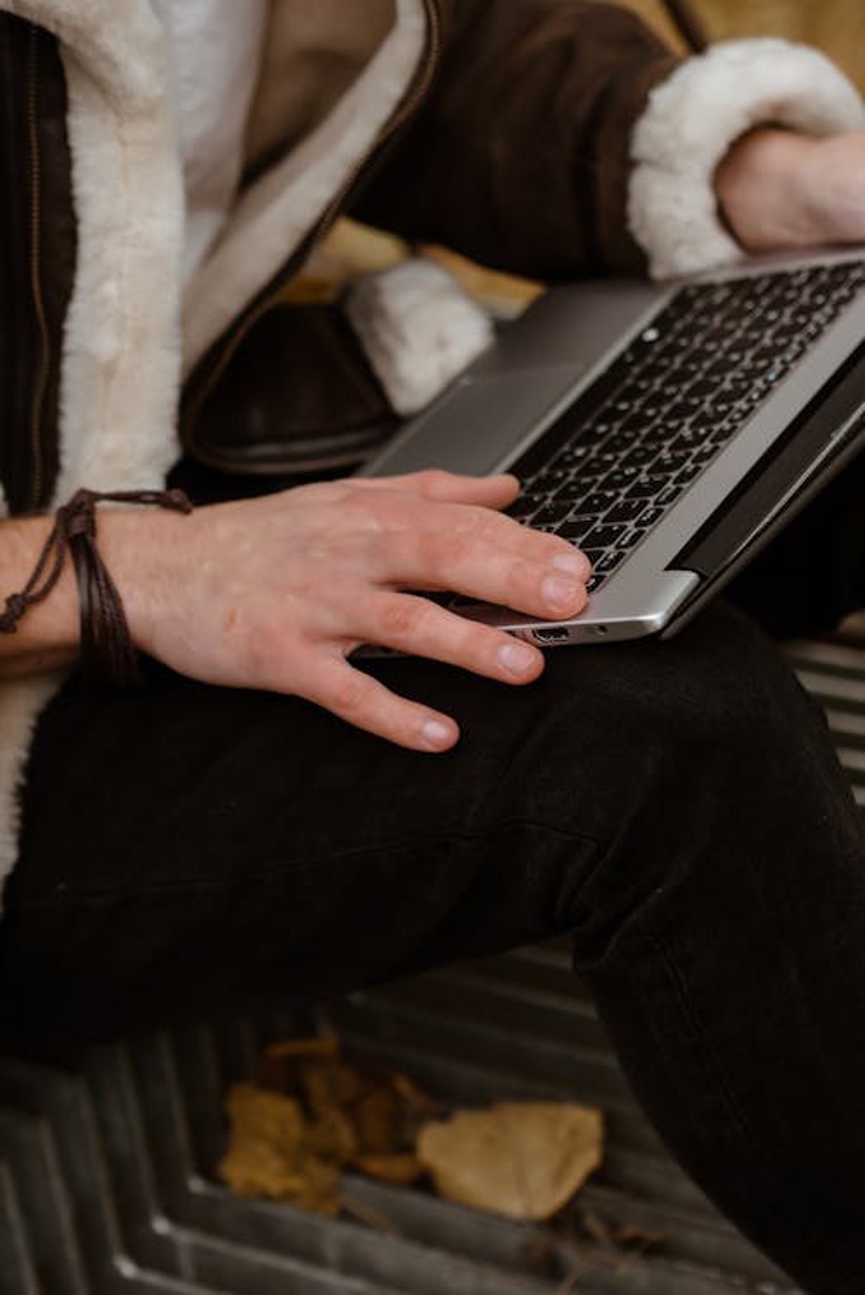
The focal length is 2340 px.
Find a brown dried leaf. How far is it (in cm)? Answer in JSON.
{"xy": [514, 1155], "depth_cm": 104.6}
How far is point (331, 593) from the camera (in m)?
0.809
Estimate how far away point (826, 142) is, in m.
0.972
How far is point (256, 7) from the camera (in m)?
0.937
